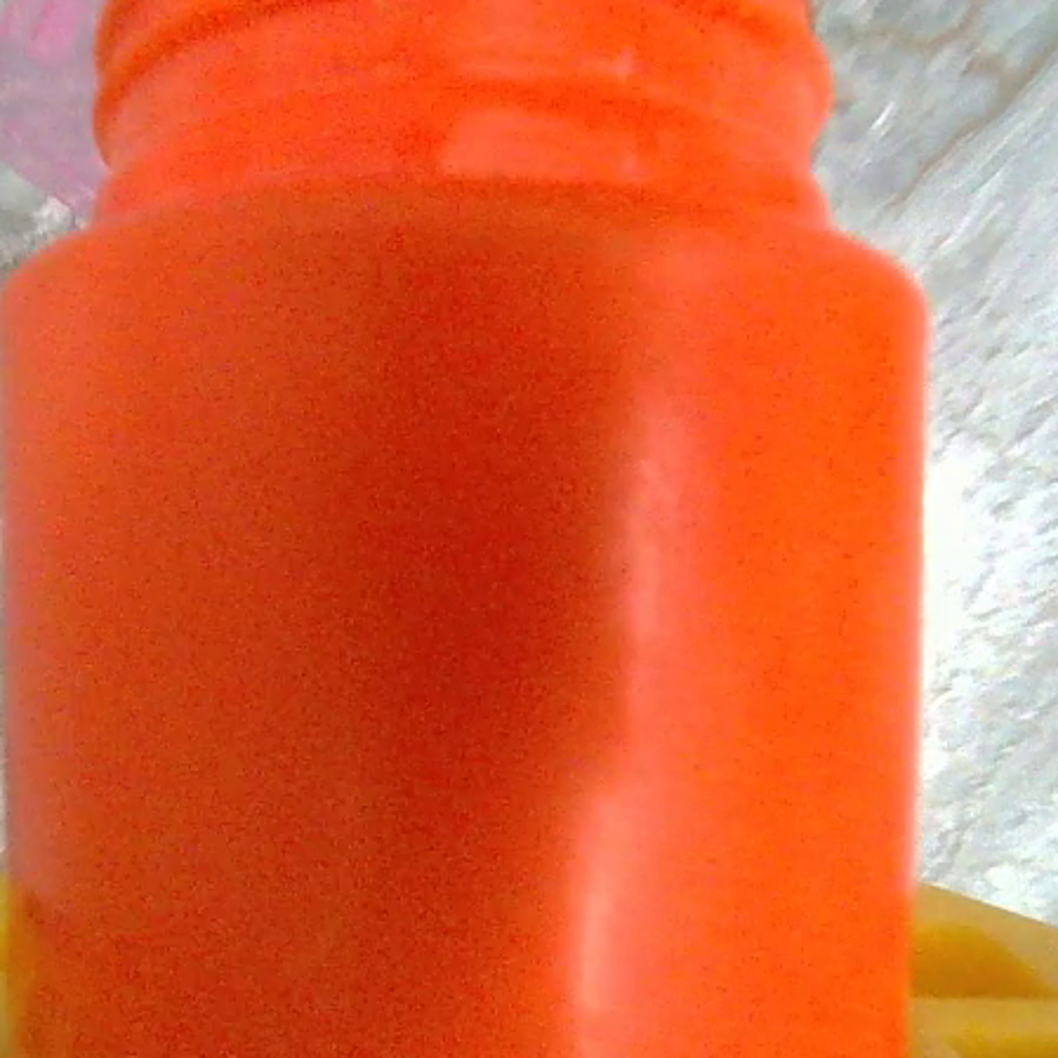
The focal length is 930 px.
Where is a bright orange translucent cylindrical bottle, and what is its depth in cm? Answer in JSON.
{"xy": [465, 389], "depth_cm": 4.6}
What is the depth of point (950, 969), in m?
0.07
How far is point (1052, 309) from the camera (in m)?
0.16
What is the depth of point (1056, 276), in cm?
16.0
